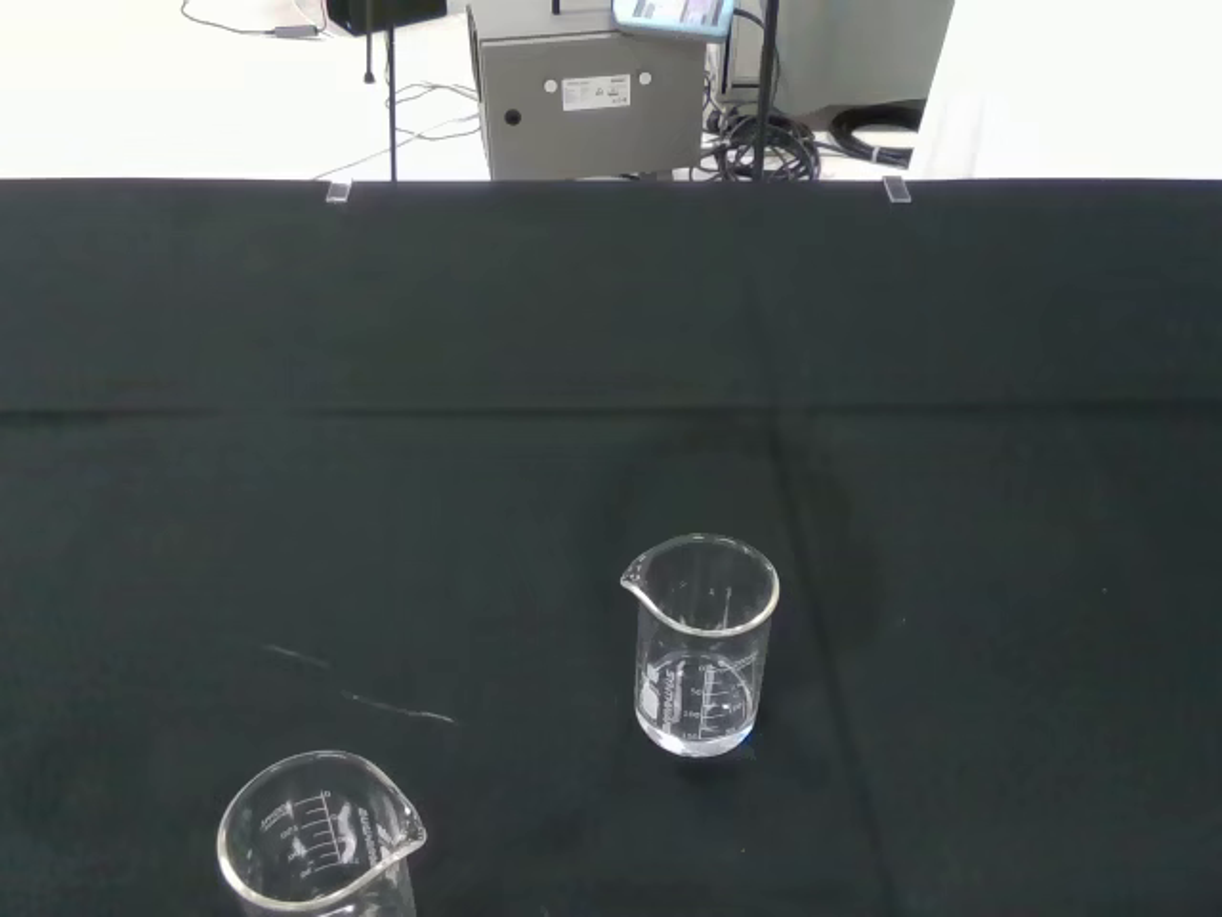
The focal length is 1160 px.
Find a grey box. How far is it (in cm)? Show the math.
Position in the image: (583, 86)
Opposite edges: (478, 89), (703, 89)
Span in the image = 703 − 478 = 225 px
Real span ≈ 43.4 cm
Depth = focal length × real span ÷ span in the image = 1160 × 43.4 ÷ 225 = 223.8 cm
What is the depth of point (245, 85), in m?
2.96
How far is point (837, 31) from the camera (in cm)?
264.4
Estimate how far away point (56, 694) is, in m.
0.61
